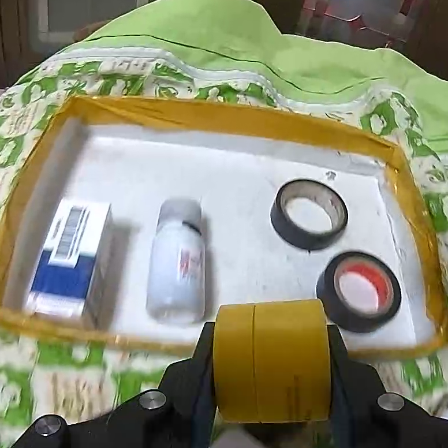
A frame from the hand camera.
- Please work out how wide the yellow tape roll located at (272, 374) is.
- Best guess: 3.3 cm.
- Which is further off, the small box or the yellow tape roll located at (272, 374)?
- The farther one is the small box.
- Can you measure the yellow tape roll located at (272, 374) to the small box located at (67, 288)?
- About 13.2 cm.
